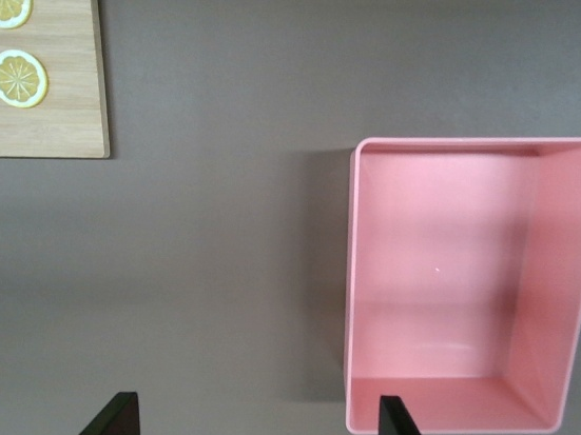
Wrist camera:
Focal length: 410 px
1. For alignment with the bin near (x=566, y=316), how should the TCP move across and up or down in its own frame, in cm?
right 31.5 cm; down 4.0 cm
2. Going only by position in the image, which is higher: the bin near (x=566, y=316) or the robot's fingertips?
the bin near (x=566, y=316)
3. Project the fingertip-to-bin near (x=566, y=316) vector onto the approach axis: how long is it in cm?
approx. 27.0 cm
